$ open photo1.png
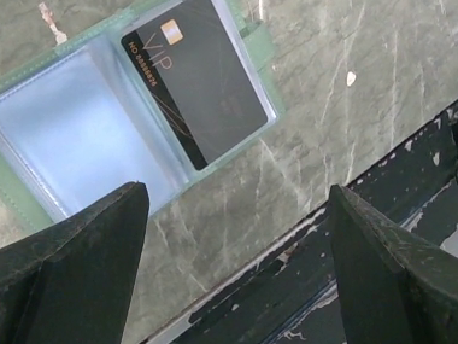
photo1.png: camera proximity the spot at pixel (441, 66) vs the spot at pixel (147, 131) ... spot at pixel (147, 131)
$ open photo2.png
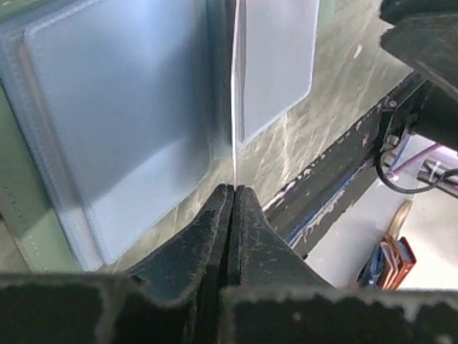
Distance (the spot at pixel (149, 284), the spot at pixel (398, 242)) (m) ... 0.789
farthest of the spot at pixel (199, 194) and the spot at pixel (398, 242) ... spot at pixel (398, 242)
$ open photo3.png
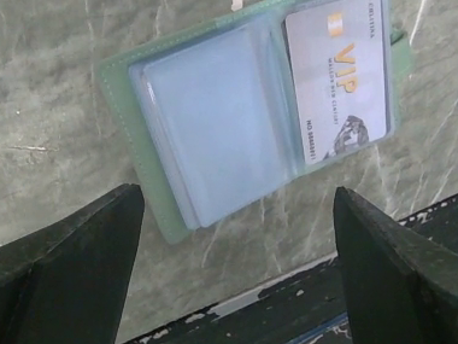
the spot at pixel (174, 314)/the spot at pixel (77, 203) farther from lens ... spot at pixel (174, 314)
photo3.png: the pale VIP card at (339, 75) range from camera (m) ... 0.243
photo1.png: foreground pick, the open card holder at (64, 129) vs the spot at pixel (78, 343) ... spot at pixel (78, 343)
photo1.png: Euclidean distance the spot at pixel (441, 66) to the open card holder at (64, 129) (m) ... 0.309
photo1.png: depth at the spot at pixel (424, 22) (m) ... 0.363
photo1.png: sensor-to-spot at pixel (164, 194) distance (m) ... 0.264
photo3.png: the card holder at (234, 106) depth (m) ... 0.225
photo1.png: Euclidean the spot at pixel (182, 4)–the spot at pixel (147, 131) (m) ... 0.069
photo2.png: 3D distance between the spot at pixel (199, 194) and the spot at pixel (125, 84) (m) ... 0.093
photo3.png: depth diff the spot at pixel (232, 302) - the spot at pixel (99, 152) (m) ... 0.077
